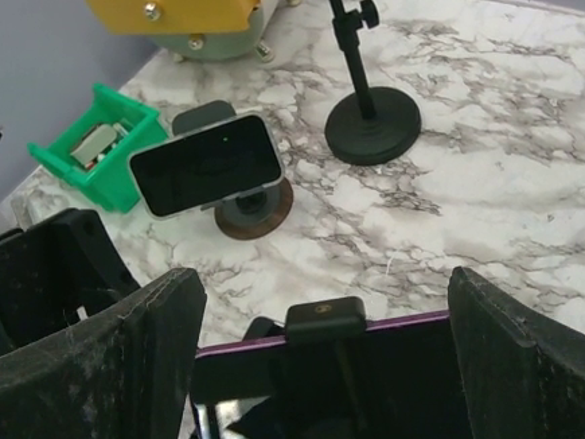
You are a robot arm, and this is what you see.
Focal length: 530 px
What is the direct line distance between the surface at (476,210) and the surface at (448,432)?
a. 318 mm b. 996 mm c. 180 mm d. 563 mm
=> a
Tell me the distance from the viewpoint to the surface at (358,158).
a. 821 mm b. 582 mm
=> b
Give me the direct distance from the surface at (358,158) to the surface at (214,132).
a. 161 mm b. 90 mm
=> a
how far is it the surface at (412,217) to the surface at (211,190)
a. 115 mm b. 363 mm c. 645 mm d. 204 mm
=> d
